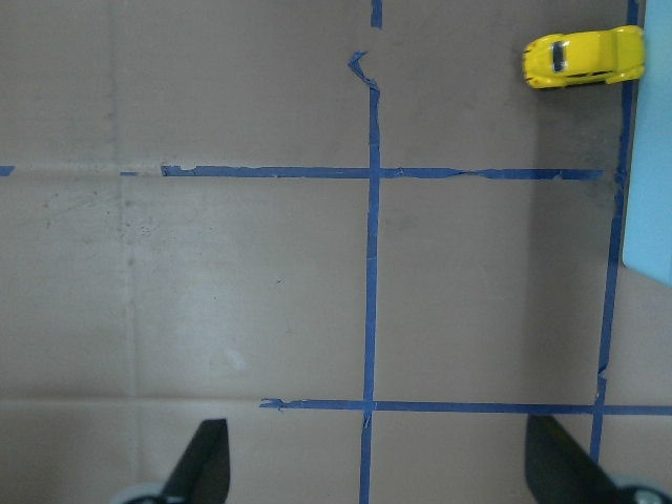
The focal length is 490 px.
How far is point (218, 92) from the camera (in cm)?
46.6
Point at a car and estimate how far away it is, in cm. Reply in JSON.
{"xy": [559, 60], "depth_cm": 42.5}
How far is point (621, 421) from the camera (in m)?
0.50
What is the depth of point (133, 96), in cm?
46.8
